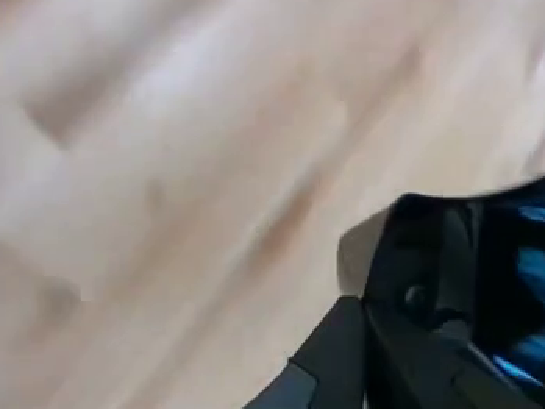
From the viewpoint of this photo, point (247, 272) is 24.2 centimeters away.
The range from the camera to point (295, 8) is 24.8 centimeters.
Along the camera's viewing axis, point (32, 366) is 19.8 centimeters out.
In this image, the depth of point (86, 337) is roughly 20.7 centimeters.
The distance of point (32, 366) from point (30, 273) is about 3.6 centimeters.
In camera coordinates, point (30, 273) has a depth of 19.7 centimeters.
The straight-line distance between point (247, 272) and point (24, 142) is 10.7 centimeters.
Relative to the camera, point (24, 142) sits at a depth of 19.4 centimeters.
